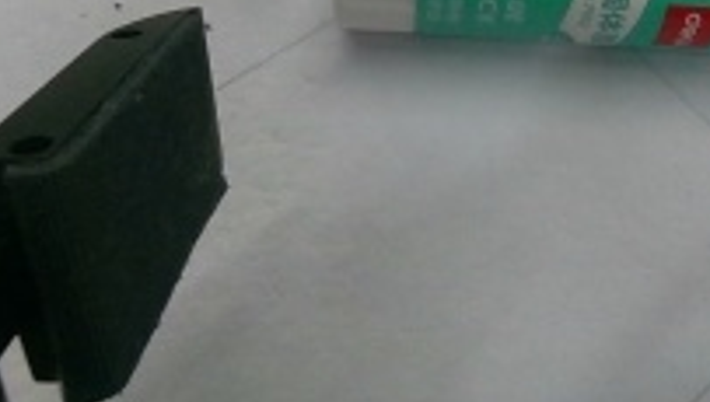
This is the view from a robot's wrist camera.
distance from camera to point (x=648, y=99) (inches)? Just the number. 5.4
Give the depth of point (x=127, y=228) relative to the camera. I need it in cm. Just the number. 8.4
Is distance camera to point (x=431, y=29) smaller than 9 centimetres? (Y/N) N
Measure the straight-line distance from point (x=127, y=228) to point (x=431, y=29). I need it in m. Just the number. 0.070
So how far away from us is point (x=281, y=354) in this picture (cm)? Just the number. 12.5
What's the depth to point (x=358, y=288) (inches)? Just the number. 5.0
